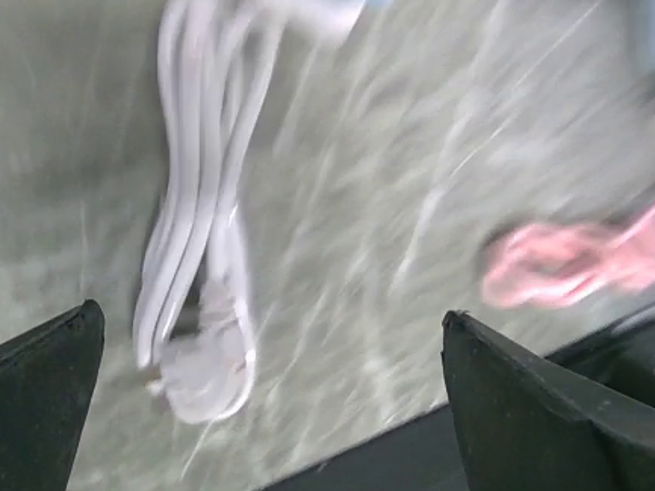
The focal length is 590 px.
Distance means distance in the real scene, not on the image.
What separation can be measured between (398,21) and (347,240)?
110mm

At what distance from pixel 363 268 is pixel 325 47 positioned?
0.391ft

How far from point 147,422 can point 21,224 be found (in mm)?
115

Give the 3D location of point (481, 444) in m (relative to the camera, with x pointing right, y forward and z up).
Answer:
(0.031, 0.119, -0.040)

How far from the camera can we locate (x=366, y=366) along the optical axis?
0.355 metres

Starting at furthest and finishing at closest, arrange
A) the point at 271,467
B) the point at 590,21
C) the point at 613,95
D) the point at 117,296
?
the point at 613,95
the point at 590,21
the point at 271,467
the point at 117,296

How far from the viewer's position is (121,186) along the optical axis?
0.760ft

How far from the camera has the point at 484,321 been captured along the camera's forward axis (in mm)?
409

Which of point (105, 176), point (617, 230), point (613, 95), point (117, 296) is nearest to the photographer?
point (105, 176)

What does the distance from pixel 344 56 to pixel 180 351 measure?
150 millimetres

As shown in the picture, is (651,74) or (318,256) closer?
(318,256)

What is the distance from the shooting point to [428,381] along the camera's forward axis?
1.299 feet

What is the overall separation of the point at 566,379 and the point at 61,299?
19.7cm

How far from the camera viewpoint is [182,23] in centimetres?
22.3

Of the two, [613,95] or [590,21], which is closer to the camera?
[590,21]

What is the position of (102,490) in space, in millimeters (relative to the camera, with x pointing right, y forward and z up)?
(-108, 275, -117)

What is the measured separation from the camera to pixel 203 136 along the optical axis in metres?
0.237

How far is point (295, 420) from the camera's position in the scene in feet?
1.101

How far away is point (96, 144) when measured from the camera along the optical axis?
0.220 meters

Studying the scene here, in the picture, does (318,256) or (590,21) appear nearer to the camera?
(318,256)

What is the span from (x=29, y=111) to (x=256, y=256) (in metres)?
0.118

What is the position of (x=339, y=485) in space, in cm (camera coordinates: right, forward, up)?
(0.8, 37.5, -15.3)

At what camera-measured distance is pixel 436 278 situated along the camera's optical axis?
36.3 centimetres
